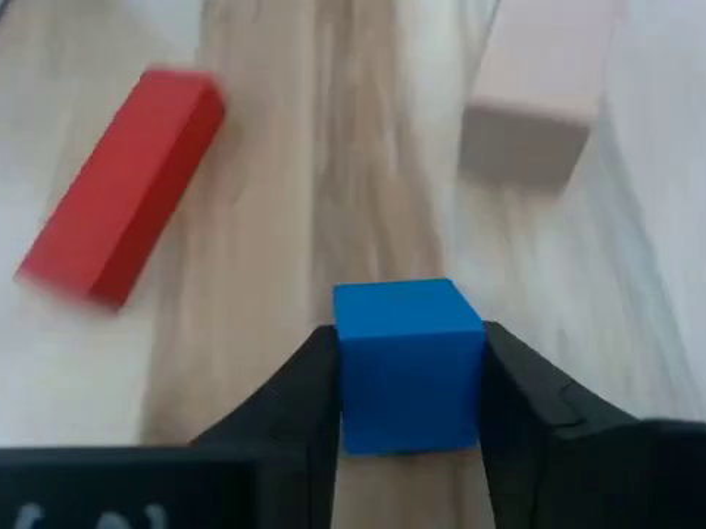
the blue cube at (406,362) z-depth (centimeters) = 9
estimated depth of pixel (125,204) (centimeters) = 12
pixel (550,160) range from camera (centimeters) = 11
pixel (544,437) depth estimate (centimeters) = 6
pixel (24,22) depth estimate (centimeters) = 17
